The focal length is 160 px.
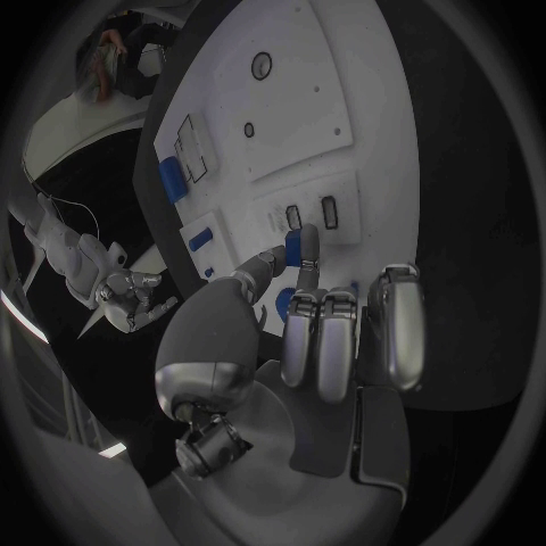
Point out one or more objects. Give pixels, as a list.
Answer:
- small blue peg (294,246)

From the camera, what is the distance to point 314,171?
11.9cm

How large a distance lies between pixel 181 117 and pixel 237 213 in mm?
153

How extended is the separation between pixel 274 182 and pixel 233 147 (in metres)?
0.060

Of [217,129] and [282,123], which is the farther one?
[217,129]

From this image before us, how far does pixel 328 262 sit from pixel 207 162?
16.6 centimetres

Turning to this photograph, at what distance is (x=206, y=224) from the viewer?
0.223 metres

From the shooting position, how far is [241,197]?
17.6 centimetres

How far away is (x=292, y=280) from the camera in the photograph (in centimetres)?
19.8

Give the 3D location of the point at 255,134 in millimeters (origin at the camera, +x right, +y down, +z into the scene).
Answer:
(-18, -102, 120)

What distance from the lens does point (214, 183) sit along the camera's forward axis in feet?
0.621

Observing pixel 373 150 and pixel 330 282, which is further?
pixel 330 282

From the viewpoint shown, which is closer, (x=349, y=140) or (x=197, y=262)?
(x=349, y=140)

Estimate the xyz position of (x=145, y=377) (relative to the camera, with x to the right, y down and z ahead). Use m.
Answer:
(-0.978, 0.622, 0.826)

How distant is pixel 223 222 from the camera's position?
0.214 metres

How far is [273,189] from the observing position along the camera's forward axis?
0.149m

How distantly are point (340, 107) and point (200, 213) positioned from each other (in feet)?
0.772

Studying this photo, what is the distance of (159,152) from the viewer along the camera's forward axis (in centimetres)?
22.4
